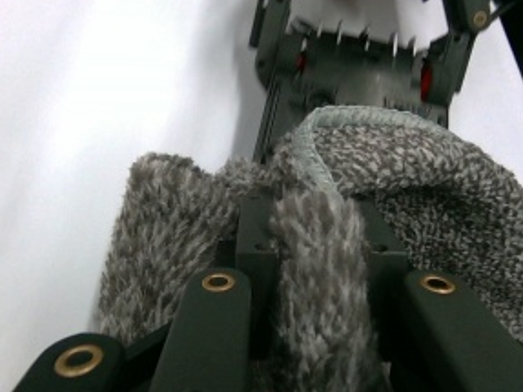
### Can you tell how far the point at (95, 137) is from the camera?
6.4 in

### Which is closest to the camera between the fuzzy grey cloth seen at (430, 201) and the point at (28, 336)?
The fuzzy grey cloth seen at (430, 201)

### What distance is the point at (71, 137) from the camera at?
6.4 in

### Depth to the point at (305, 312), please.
2.6 in

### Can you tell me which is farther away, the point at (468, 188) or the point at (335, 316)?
The point at (468, 188)

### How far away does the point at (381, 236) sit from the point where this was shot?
3.0 in

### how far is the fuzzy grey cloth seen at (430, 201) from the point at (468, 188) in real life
0.3 in

